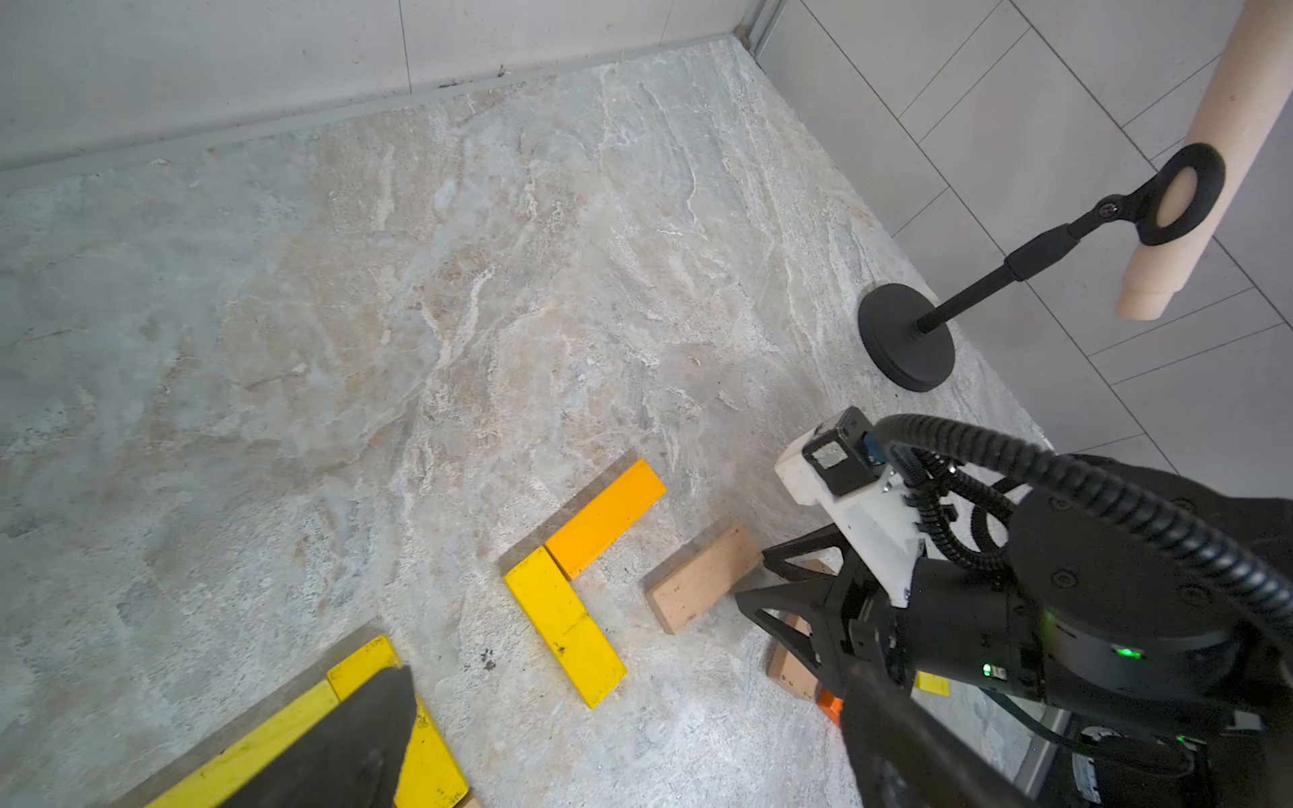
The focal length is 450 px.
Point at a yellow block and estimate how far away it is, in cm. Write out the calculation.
Location: (572, 635)
Endpoints: (523, 561), (609, 691)
Size in pixels = sqrt((609 - 523)**2 + (691 - 561)**2) = 156 px
Physical size ~ 8.8 cm
Distance = focal length * physical size / size in pixels = 450 * 8.8 / 156 = 25.4 cm
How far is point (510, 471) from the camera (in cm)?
30.2
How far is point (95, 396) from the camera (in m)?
0.242
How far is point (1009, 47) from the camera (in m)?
0.442
